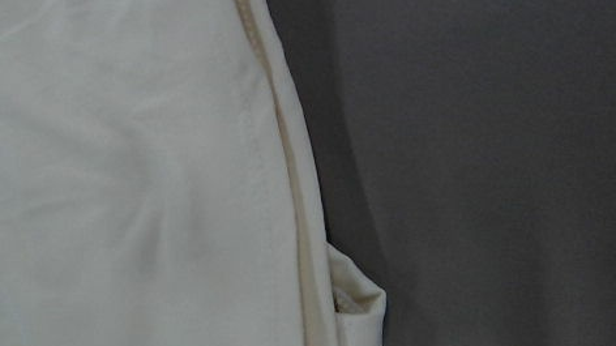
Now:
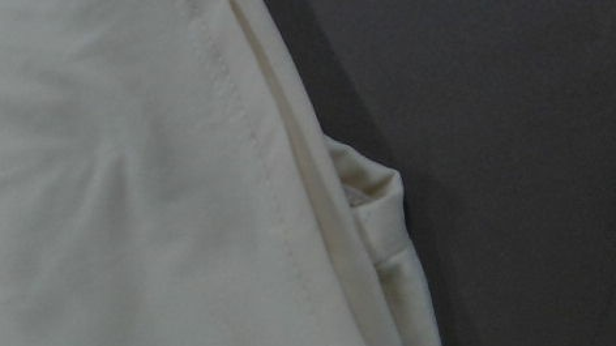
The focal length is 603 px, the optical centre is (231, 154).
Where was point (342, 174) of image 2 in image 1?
[337, 279]
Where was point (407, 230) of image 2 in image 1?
[382, 343]
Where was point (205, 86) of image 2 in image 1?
[240, 172]
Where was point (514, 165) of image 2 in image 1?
[486, 317]
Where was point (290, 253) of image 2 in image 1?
[278, 338]
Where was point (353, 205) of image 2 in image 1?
[339, 310]
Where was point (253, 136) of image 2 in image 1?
[271, 227]
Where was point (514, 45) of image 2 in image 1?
[510, 214]
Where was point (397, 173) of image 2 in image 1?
[384, 293]
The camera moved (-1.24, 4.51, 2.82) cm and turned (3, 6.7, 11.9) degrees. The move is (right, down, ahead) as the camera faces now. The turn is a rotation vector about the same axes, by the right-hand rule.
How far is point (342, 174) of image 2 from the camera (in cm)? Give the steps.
Match in image 1: (337, 279)
Lens distortion: small
With the camera's turn undone = (337, 279) rotated by (-3, -6.7, -11.9) degrees = (293, 293)
Disparity in y = 293 - 174 = 119 px
Pixels from centre = 293 - 154 = 139 px
Depth = (focal length * move down - pixels from centre * move ahead) / disparity = (603 * 4.51 - 139 * 2.82) / 119 = (2719.53 - 391.98) / 119 = 2327.55 / 119 = 19.6 cm
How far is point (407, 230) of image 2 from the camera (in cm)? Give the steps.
Match in image 1: (382, 343)
Lens distortion: small
With the camera's turn undone = (382, 343) rotated by (-3, -6.7, -11.9) degrees = (349, 345)
Disparity in y = 345 - 230 = 115 px
Pixels from centre = 345 - 154 = 191 px
Depth = (focal length * move down - pixels from centre * move ahead) / disparity = (603 * 4.51 - 191 * 2.82) / 115 = (2719.53 - 538.62) / 115 = 2180.91 / 115 = 19.0 cm
